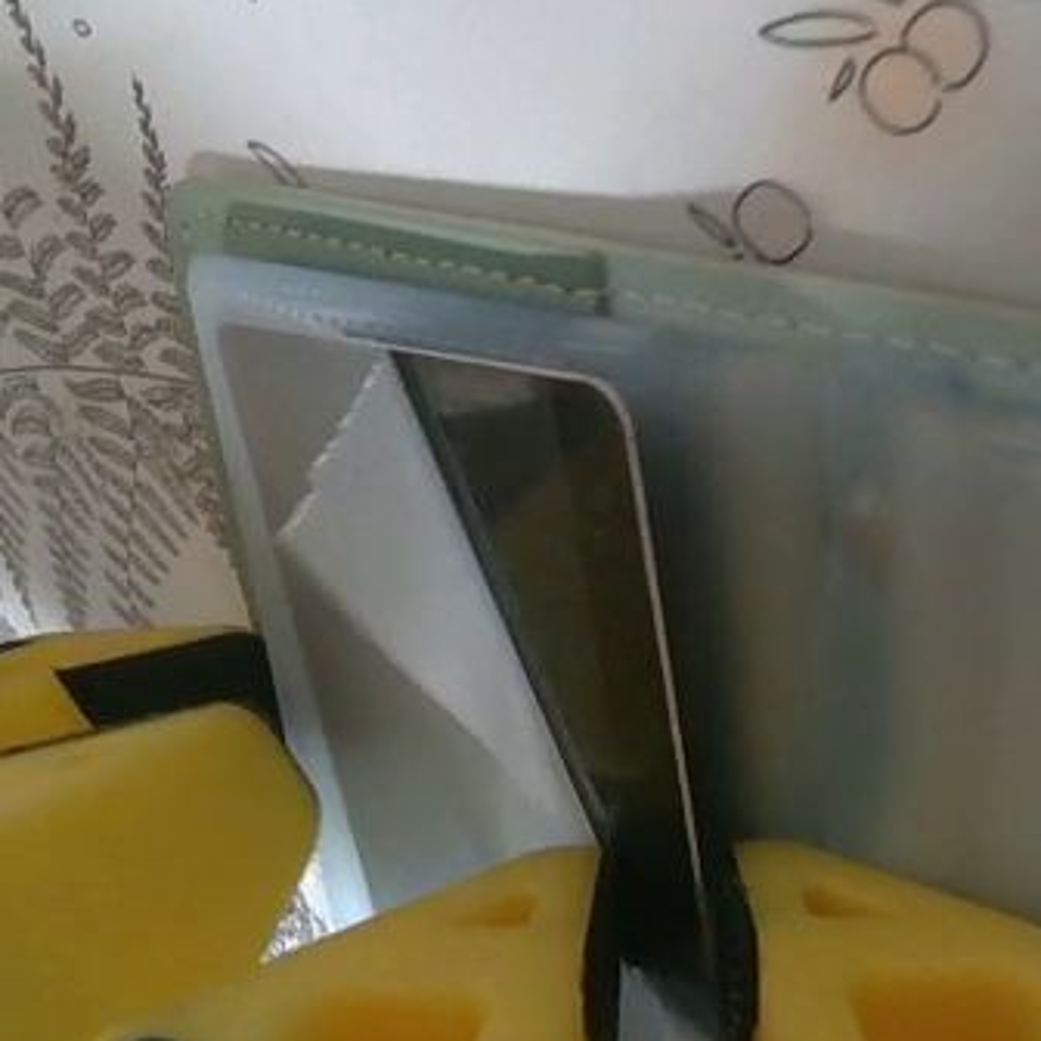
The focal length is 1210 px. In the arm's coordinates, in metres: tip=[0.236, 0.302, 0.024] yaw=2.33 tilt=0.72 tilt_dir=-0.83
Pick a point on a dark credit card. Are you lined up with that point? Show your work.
Dark credit card: at (571, 593)
Where the gripper would land, going straight down: (690, 877)
Gap right in the picture ~ -0.013 m
Gap up in the picture ~ 0.020 m
Picture right, in the arm's axes = (cos(yaw), sin(yaw)) = (cos(2.33), sin(2.33)) = (-0.688, 0.725)
Picture up, in the arm's axes = (-sin(yaw), cos(yaw)) = (-0.725, -0.688)
Move = gap right * picture right + gap up * picture up = -0.013 * (-0.688, 0.725) + 0.020 * (-0.725, -0.688) = (-0.006, -0.023) m
Target = tip + move = (0.236, 0.302) + (-0.006, -0.023) = (0.230, 0.279) m
Length of the move = sqrt((-0.006)**2 + (-0.023)**2) = 0.024 m
Lined up (within 0.02 m)? 0.024 >= 0.02, so no
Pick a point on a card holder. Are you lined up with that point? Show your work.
Card holder: at (413, 252)
Where the gripper would land, going straight down: (690, 877)
Gap right in the picture ~ -0.033 m
Gap up in the picture ~ 0.044 m
Picture right, in the arm's axes = (cos(yaw), sin(yaw)) = (cos(2.33), sin(2.33)) = (-0.688, 0.725)
Picture up, in the arm's axes = (-sin(yaw), cos(yaw)) = (-0.725, -0.688)
Move = gap right * picture right + gap up * picture up = -0.033 * (-0.688, 0.725) + 0.044 * (-0.725, -0.688) = (-0.009, -0.054) m
Target = tip + move = (0.236, 0.302) + (-0.009, -0.054) = (0.227, 0.248) m
Length of the move = sqrt((-0.009)**2 + (-0.054)**2) = 0.055 m
Lined up (within 0.02 m)? 0.055 >= 0.02, so no
